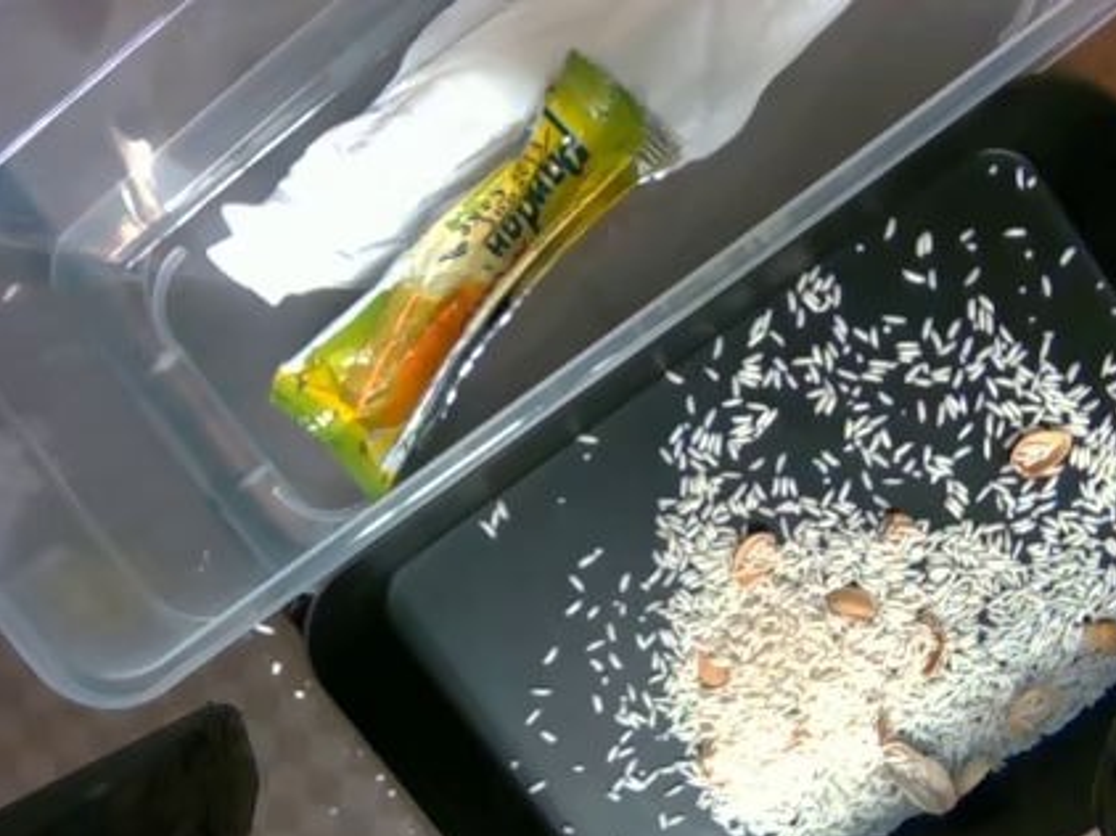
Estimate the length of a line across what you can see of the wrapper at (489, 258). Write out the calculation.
Real span ≈ 13.3 cm
Edges: (323, 440), (634, 101)
Span in pixels = √((634 − 323)² + (440 − 101)²) = 460 px
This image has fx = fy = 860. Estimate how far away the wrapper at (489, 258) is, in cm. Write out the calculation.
Distance = focal length × real span / span in pixels = 860 × 13.3 / 460 = 24.9 cm
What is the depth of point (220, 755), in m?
0.092
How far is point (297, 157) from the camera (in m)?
0.259
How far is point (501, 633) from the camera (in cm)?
28.3
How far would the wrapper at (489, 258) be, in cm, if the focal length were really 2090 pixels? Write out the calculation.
Distance = focal length × real span / span in pixels = 2090 × 13.3 / 460 = 60.4 cm
